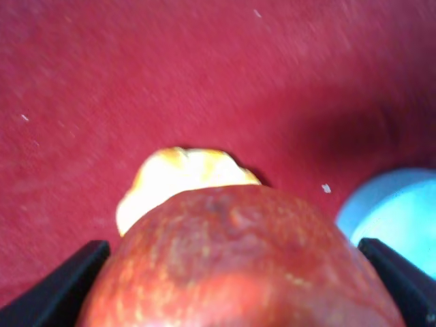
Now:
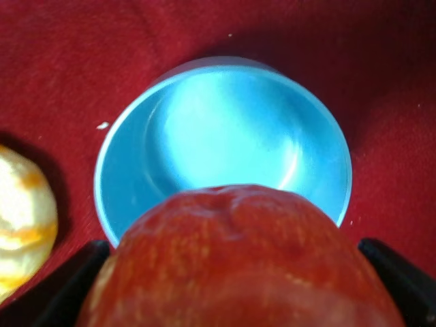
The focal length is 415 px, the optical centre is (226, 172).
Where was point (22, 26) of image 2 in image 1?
[310, 109]
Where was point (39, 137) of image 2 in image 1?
[278, 181]
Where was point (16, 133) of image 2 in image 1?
[265, 172]
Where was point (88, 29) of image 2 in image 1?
[349, 125]
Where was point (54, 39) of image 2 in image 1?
[325, 123]
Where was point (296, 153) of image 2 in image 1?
out of view
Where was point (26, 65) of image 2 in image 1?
[298, 132]
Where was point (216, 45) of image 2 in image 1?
[422, 162]
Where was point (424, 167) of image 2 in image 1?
out of view
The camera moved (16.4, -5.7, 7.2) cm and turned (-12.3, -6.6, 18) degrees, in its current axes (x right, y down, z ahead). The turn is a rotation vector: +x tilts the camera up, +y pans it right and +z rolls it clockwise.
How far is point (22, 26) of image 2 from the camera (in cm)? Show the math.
Match in image 1: (310, 109)
Lens distortion: small
Corrected for the turn = (310, 109) rotated by (12.3, 6.6, -18) degrees = (327, -22)
Shift in x = 327 − 22 = 305 px
Pixels from centre = 327 − 226 = 101 px
Depth = (focal length × move right − pixels from centre × move ahead) / shift = (415 × 16.4 − 101 × 7.2) / 305 = (6806 − 727.2) / 305 = 6078.8 / 305 = 19.9 cm
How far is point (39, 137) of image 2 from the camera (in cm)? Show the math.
Match in image 1: (278, 181)
Lens distortion: small
Corrected for the turn = (278, 181) rotated by (12.3, 6.6, -18) degrees = (315, 66)
Shift in x = 315 − 39 = 276 px
Pixels from centre = 315 − 226 = 89 px
Depth = (focal length × move right − pixels from centre × move ahead) / shift = (415 × 16.4 − 89 × 7.2) / 276 = (6806 − 640.8) / 276 = 6165.2 / 276 = 22.3 cm
